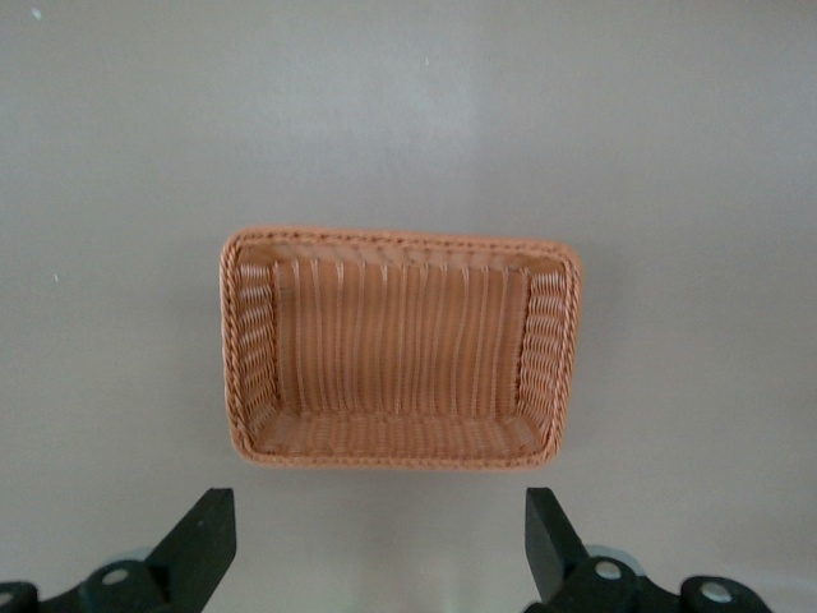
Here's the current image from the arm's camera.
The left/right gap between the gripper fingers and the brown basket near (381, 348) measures 2.5cm left.
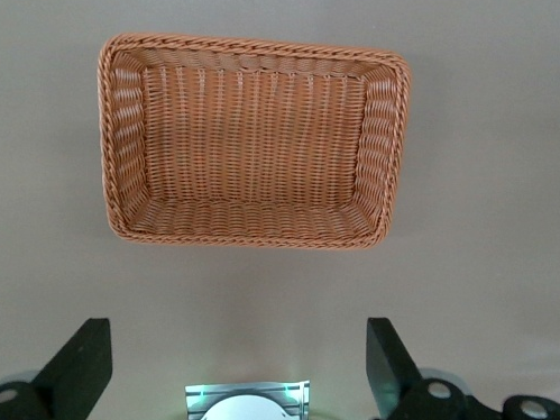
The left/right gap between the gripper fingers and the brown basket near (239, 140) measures 2.6cm left.
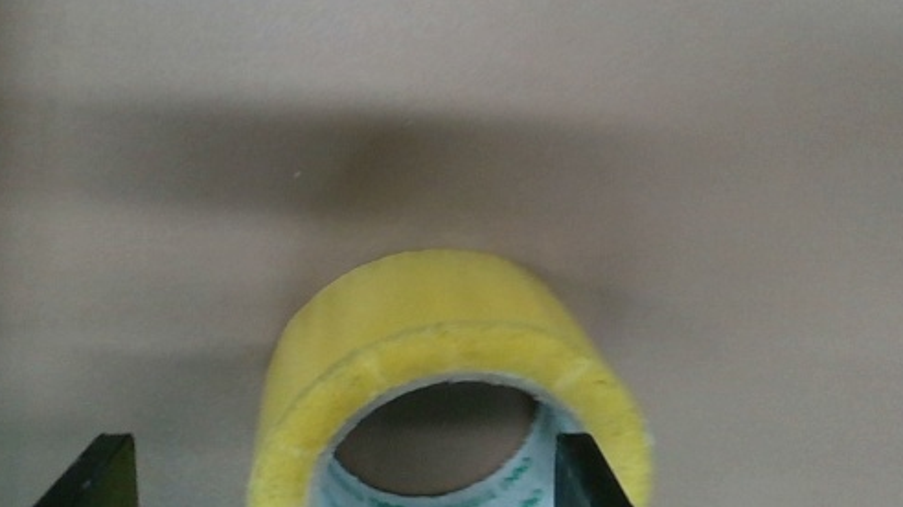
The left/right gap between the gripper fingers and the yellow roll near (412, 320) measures 1.6cm right.
